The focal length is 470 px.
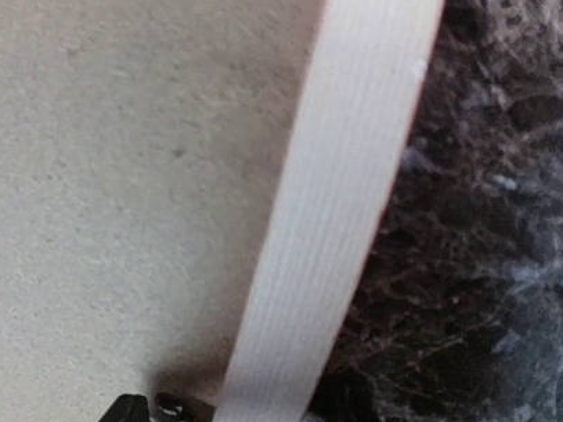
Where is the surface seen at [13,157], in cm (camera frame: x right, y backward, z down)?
(-6.1, -9.6, -1.2)

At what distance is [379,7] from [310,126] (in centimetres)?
2.3

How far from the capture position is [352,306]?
9.2 centimetres

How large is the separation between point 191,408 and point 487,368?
0.07m

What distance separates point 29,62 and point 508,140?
97 mm

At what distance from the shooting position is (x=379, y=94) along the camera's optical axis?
0.245 feet

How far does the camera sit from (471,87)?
75 millimetres

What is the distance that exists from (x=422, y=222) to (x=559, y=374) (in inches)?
1.85

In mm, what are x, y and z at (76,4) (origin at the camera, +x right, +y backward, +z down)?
(-41, -83, -41)

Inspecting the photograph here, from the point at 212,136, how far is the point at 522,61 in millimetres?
57

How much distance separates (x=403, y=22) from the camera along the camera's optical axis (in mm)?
71

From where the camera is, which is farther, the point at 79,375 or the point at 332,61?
the point at 79,375

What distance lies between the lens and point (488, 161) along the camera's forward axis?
0.08 metres

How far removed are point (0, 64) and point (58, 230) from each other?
0.134 feet

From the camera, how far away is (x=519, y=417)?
9.0 cm

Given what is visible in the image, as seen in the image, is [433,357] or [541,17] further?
[433,357]

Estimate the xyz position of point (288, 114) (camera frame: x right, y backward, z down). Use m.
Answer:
(0.001, -0.082, -0.017)

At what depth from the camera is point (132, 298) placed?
0.10 metres

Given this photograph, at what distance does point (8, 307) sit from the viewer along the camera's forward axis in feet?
0.36

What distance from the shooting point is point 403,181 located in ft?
0.27

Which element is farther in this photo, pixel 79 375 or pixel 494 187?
pixel 79 375
